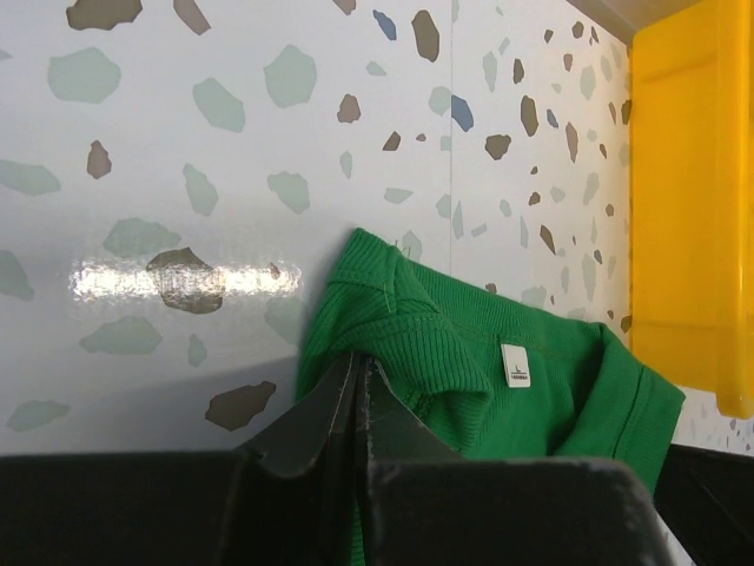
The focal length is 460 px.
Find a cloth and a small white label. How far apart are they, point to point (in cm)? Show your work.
Cloth: at (436, 330), depth ~ 14.2 cm
Small white label: at (514, 354), depth ~ 19.8 cm
Offset in the image plane ~ 4.3 cm
Depth offset = 19.8 - 14.2 = 5.6 cm
Straight-line distance = sqrt(offset in the image plane**2 + depth offset**2) = sqrt(4.3**2 + 5.6**2) = 7.1 cm
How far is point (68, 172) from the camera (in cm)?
10.5
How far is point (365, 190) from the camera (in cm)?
16.0
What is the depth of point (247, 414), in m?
0.133
